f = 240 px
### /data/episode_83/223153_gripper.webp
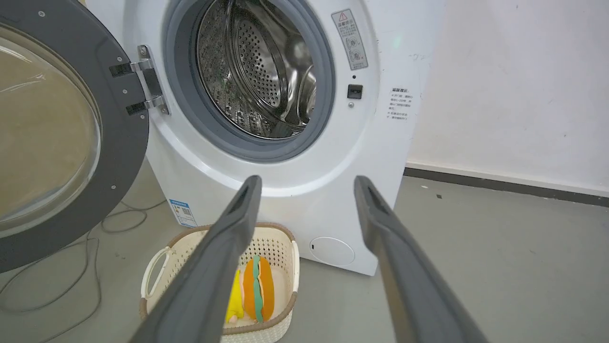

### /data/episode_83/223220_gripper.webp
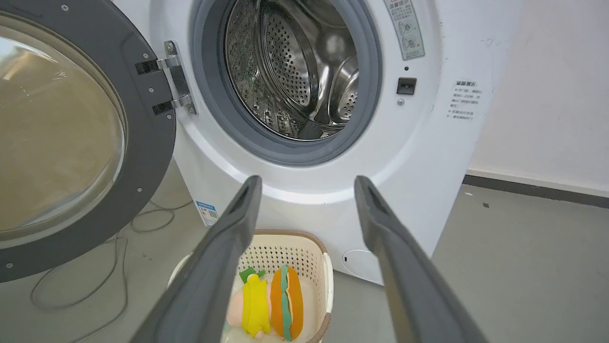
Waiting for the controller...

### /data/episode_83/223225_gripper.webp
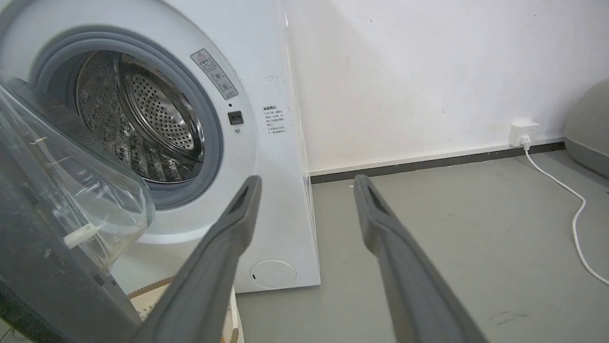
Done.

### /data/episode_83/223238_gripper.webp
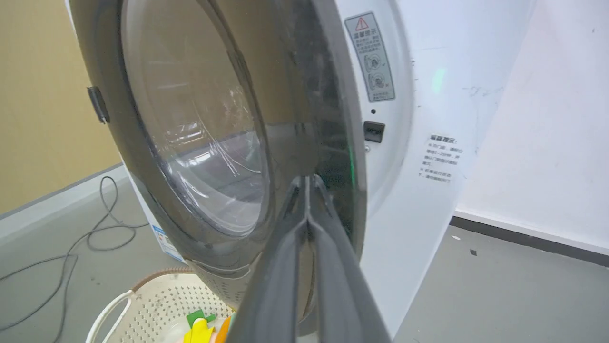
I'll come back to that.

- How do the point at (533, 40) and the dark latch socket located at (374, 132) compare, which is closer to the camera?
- the dark latch socket located at (374, 132)
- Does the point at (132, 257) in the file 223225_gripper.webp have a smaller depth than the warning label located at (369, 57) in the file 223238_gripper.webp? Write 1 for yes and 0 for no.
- 0
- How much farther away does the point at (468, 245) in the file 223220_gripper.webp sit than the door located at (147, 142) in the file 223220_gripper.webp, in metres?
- approximately 0.220m
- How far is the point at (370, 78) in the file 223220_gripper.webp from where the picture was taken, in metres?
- approximately 0.319m
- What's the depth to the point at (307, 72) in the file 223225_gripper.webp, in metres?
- approximately 0.821m
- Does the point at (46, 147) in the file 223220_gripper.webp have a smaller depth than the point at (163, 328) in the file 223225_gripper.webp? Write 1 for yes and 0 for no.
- 0
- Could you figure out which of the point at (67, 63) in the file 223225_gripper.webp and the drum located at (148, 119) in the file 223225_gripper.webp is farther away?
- the drum located at (148, 119) in the file 223225_gripper.webp
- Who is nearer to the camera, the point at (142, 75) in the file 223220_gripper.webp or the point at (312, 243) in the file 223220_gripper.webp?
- the point at (142, 75) in the file 223220_gripper.webp
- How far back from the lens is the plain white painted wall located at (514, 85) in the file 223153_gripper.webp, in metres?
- approximately 0.685m
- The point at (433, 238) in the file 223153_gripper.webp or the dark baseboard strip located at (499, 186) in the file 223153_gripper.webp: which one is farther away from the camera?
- the dark baseboard strip located at (499, 186) in the file 223153_gripper.webp
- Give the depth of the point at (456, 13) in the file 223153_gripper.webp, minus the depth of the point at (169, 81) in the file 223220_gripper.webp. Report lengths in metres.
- 0.193m
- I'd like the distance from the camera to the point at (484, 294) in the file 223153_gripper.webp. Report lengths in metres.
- approximately 0.568m
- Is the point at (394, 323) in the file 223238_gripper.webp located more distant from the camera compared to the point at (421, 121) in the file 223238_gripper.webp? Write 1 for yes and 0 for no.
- 1
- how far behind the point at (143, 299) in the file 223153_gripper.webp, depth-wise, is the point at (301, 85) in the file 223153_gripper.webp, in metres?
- approximately 0.346m
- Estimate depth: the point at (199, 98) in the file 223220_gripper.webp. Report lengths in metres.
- approximately 0.473m
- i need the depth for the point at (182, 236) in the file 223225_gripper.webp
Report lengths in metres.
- approximately 0.519m
